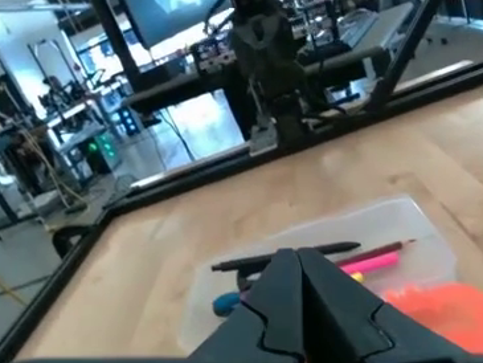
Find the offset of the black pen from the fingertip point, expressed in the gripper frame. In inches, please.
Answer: left 0.8 in, down 6.4 in, forward 11.1 in
